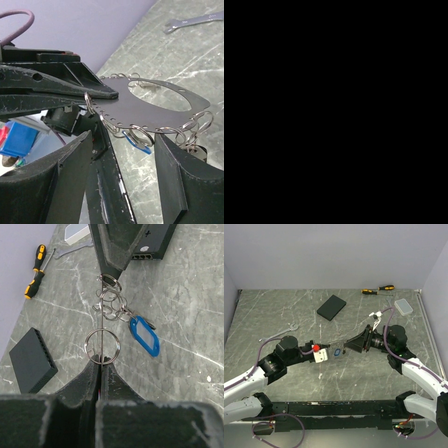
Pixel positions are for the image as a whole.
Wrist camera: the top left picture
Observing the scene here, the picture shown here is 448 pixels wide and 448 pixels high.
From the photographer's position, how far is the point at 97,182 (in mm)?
497

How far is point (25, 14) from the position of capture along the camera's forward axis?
0.65 m

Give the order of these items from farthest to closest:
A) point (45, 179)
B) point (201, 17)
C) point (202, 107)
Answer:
1. point (201, 17)
2. point (202, 107)
3. point (45, 179)

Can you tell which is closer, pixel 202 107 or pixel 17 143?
pixel 202 107

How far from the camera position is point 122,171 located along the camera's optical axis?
0.46 meters

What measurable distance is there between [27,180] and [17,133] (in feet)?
3.27

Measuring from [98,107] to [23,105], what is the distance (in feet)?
0.27

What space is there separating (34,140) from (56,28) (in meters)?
0.55

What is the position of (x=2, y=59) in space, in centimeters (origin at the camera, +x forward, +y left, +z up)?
(21.9, 11.2, 5.4)

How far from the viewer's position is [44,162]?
9.3cm

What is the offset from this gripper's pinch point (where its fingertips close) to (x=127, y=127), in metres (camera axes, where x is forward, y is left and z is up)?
(0.002, -0.003, 0.006)

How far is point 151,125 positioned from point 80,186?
0.07 metres

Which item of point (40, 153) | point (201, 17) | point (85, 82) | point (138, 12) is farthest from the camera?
point (40, 153)

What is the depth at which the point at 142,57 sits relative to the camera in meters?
0.59

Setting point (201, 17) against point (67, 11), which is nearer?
point (201, 17)

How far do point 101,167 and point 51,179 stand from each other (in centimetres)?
45.1

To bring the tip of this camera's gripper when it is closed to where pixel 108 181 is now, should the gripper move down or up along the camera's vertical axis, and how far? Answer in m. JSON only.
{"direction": "down", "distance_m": 0.143}

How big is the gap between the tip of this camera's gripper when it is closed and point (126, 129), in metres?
0.007

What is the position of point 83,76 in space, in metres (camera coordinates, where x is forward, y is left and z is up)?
(0.249, 0.033, 0.043)

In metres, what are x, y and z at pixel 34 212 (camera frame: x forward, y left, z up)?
(0.063, 0.023, -0.030)

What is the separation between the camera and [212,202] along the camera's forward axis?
0.05 meters

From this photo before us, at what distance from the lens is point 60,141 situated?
778mm

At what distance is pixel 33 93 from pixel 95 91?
6.5 centimetres

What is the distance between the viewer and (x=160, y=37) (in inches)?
22.36

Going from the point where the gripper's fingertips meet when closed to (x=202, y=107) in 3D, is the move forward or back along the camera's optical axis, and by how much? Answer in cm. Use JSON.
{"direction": "forward", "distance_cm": 3.3}

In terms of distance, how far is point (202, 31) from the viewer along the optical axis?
446 mm

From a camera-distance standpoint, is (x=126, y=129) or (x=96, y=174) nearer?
(x=126, y=129)
